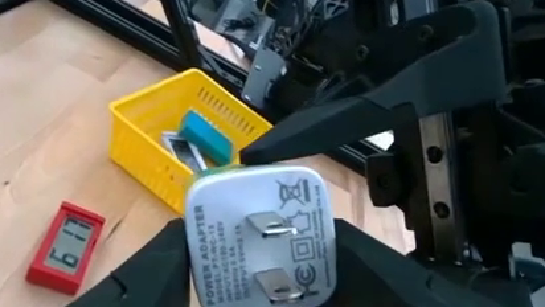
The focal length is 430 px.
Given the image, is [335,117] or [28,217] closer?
[335,117]

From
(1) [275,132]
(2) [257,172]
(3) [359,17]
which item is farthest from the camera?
(3) [359,17]

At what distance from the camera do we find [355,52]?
0.164 m

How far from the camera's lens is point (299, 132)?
0.116 metres

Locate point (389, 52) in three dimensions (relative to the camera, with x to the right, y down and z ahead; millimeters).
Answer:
(39, -34, 151)

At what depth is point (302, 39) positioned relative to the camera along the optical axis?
53.7 centimetres

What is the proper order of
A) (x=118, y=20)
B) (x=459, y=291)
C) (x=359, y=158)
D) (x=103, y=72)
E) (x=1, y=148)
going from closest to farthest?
(x=459, y=291)
(x=1, y=148)
(x=103, y=72)
(x=118, y=20)
(x=359, y=158)

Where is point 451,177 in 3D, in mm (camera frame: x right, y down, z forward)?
(61, 9, 155)

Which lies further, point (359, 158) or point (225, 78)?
point (359, 158)

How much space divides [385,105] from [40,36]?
46.0 centimetres

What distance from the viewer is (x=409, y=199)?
0.173 meters

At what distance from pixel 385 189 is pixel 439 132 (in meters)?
0.034

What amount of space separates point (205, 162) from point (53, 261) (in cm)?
19.9

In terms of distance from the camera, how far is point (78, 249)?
11.23 inches

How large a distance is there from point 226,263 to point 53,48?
0.456 meters

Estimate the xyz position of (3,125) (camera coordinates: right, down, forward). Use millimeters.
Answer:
(-230, -25, 343)

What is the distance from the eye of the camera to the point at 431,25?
13.8cm

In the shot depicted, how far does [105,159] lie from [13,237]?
117 millimetres

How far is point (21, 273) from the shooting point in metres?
0.263

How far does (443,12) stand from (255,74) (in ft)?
1.619

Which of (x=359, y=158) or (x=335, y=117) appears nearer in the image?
(x=335, y=117)

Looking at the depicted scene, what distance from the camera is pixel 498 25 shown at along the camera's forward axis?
0.129 meters

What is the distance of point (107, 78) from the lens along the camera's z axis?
47.1cm
